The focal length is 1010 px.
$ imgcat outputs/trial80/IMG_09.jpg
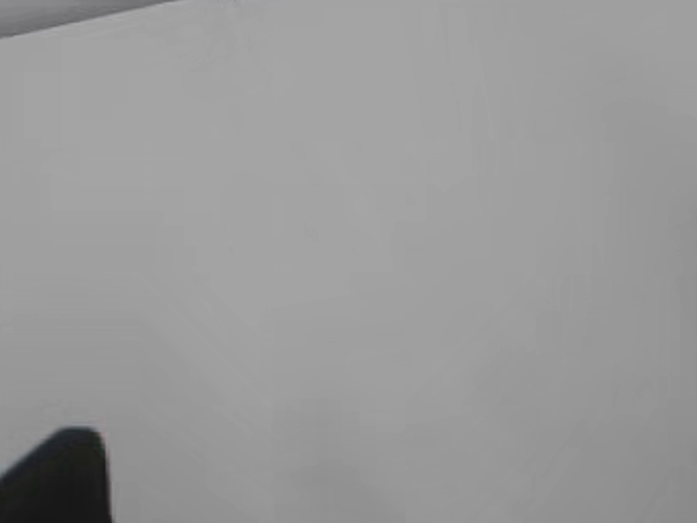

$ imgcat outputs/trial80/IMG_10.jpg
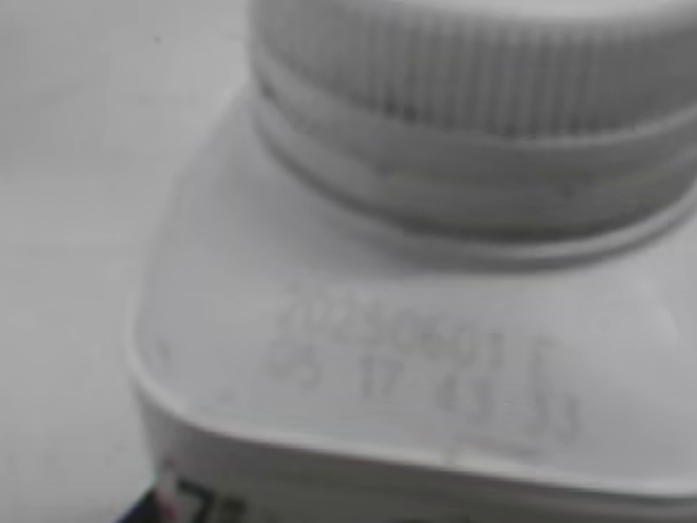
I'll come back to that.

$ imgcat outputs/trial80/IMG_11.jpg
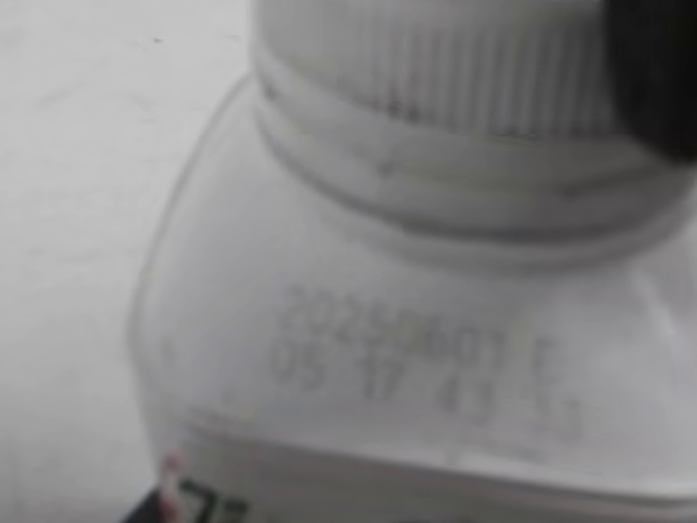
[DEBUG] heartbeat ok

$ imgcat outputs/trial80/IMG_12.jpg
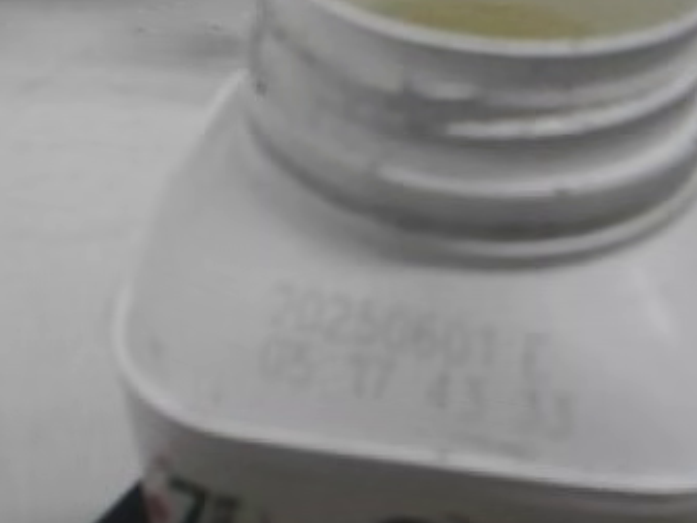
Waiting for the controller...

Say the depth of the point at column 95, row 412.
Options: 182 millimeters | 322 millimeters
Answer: 182 millimeters
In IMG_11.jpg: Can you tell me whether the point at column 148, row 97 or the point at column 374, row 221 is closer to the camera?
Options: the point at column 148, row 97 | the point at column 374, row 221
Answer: the point at column 374, row 221
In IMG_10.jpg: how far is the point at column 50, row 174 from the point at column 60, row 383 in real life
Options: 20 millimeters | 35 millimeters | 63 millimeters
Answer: 63 millimeters
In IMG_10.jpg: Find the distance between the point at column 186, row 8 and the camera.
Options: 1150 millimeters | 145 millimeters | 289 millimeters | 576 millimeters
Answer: 289 millimeters
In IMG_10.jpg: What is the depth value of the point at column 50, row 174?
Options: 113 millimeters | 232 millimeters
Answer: 232 millimeters
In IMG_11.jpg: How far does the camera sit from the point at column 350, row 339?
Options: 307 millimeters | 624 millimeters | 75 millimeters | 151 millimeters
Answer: 75 millimeters
